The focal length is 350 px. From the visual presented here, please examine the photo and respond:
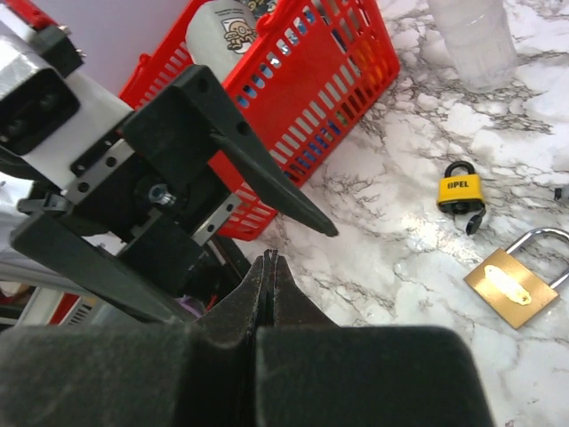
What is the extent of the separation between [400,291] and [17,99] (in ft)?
1.310

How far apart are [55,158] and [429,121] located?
0.452 meters

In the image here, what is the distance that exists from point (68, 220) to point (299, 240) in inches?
15.41

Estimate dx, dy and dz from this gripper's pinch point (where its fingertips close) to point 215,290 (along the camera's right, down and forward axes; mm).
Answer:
(-119, 112, 466)

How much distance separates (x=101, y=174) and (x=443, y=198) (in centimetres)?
35.1

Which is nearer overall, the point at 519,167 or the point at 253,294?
the point at 253,294

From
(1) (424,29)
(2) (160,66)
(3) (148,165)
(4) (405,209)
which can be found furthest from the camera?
(2) (160,66)

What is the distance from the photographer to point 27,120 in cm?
16.2

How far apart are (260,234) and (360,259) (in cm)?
20.4

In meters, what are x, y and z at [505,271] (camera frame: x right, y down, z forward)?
(0.218, 0.056, 0.345)

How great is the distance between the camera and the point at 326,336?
0.109 ft

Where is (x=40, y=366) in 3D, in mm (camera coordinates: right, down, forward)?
(-22, 14, 31)

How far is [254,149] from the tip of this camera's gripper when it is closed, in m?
0.081

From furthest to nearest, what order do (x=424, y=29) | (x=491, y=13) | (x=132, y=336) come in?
1. (x=424, y=29)
2. (x=491, y=13)
3. (x=132, y=336)

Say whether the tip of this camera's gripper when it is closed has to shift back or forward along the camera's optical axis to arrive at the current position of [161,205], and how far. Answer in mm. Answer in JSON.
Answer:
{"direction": "forward", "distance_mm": 73}

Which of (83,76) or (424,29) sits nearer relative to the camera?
(83,76)

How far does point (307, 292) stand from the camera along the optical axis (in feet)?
1.669

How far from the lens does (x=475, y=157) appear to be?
1.390 ft

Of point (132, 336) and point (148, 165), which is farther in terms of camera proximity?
point (148, 165)

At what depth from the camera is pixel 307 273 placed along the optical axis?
1.709 feet

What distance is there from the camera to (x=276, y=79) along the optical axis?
17.12 inches

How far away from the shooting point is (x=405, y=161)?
0.484 m

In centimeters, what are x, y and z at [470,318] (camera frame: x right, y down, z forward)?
(19.3, 10.8, 36.3)

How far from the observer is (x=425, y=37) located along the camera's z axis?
54.3cm

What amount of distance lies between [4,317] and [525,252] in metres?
2.776

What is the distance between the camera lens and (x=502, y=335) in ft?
1.117

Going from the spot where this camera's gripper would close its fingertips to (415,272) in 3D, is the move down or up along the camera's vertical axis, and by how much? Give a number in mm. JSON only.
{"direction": "down", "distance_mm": 49}
